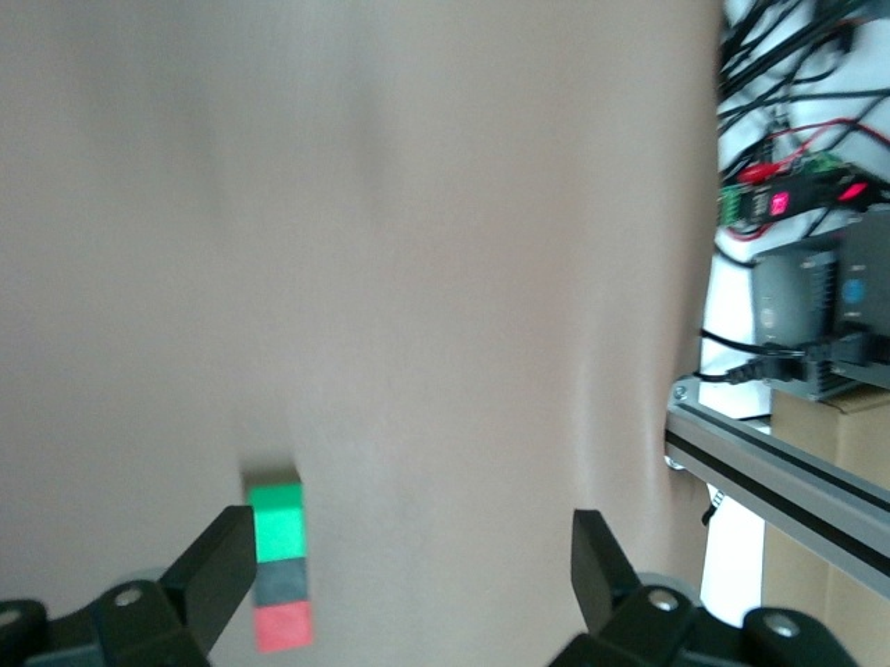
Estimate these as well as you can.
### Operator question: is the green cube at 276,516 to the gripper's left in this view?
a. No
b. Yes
b.

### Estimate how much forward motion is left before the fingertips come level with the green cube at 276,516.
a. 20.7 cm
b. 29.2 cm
a.

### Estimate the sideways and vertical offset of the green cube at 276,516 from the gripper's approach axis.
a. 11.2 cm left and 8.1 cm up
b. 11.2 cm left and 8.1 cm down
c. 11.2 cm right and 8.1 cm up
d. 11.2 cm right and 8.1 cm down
b.

